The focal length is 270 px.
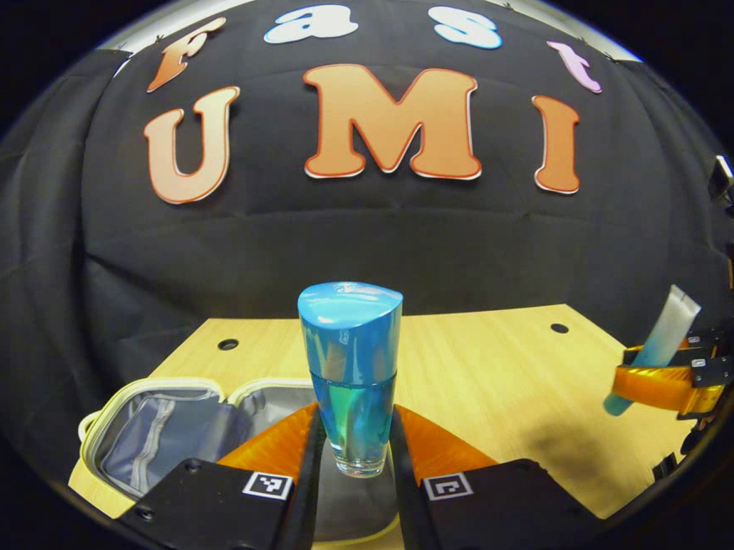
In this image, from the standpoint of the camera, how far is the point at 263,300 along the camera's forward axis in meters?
0.701

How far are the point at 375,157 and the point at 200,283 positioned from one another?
60.4 cm

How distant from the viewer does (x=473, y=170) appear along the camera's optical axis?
55.7 cm

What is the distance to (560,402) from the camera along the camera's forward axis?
0.355 metres

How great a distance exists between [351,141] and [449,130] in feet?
0.740

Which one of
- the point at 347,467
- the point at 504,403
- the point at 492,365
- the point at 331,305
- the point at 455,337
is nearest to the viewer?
the point at 331,305

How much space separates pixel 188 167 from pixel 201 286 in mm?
382

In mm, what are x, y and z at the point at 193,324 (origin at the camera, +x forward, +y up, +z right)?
(720, -175, -558)

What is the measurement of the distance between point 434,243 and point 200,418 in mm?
650

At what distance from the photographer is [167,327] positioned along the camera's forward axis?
2.312 feet

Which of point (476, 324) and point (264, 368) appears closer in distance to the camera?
point (264, 368)

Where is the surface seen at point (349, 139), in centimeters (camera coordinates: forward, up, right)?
(52.1, 33.9, -3.6)

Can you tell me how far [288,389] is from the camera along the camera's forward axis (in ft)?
1.301

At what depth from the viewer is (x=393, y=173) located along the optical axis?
0.565 m

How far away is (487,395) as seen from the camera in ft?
1.376

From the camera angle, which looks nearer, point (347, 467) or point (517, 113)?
point (347, 467)

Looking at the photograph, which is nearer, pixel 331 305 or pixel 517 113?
pixel 331 305

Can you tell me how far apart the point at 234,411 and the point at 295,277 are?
0.422 meters

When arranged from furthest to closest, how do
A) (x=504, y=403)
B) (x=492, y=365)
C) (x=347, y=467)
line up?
1. (x=492, y=365)
2. (x=504, y=403)
3. (x=347, y=467)

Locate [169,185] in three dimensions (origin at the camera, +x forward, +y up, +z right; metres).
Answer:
(0.525, 0.276, -0.511)

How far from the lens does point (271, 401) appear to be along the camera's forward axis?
0.395 metres

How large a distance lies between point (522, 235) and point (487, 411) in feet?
1.688

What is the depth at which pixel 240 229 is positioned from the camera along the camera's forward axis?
1.977 ft
